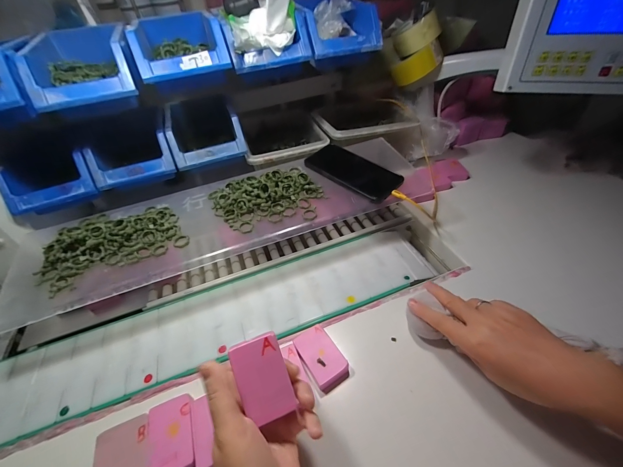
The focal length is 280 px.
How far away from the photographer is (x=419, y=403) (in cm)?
32.1

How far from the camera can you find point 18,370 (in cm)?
37.5

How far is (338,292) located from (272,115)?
45.1cm

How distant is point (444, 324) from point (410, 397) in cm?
9.5

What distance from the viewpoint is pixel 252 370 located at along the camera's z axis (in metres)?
0.241

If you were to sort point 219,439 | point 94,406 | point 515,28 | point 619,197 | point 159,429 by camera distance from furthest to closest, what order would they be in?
1. point 619,197
2. point 515,28
3. point 94,406
4. point 159,429
5. point 219,439

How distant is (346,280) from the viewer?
437mm

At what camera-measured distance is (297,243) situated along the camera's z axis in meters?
0.517

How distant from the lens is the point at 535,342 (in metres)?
0.257

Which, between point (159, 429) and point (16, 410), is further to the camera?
point (16, 410)

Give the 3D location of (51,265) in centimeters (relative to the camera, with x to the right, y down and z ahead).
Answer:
(-33.9, 4.2, 36.6)

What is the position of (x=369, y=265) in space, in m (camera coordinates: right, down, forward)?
(0.094, 0.052, 0.450)

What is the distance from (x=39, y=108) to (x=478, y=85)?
2.861 feet

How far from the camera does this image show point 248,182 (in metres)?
0.427

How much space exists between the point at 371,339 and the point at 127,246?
0.358 m

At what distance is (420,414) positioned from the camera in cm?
31.3

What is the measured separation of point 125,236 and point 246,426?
1.000 ft

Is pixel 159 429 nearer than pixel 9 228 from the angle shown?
Yes

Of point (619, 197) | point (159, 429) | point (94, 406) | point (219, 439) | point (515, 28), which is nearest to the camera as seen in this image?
point (219, 439)

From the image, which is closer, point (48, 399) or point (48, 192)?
point (48, 399)

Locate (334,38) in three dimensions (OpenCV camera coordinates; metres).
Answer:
(0.036, -0.311, 0.446)

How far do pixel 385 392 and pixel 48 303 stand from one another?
420 mm

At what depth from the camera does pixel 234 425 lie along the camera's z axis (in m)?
0.208
